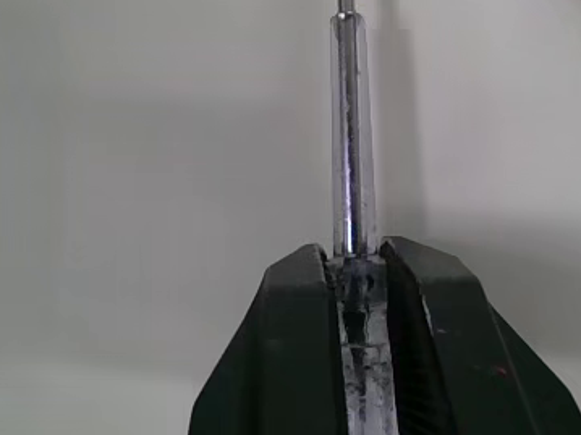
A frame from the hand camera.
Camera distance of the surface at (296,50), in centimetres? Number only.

11.0

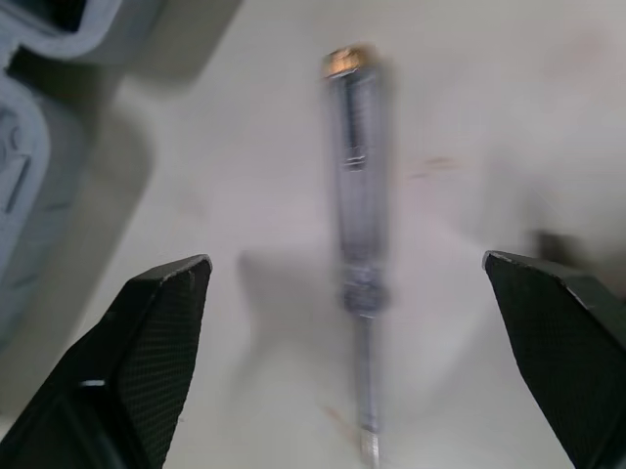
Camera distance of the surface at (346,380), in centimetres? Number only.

12.2

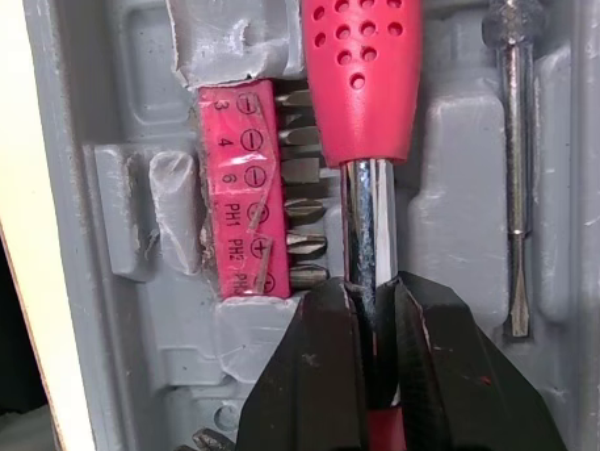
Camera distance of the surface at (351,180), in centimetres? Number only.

9.7

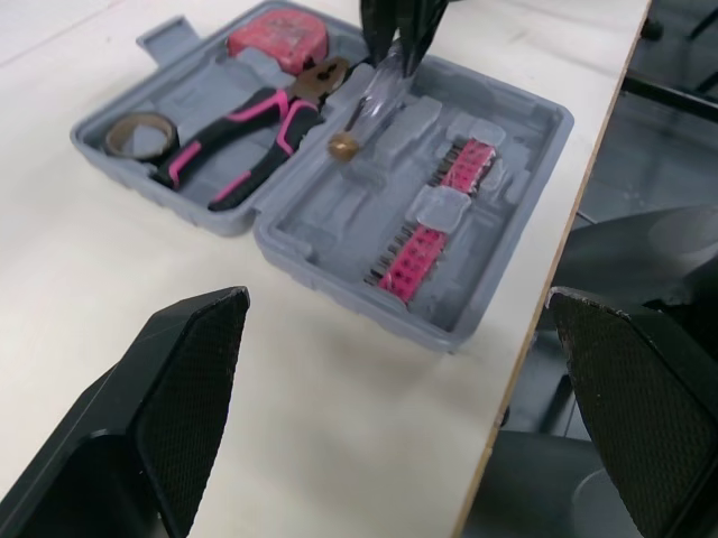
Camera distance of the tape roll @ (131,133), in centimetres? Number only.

26.5

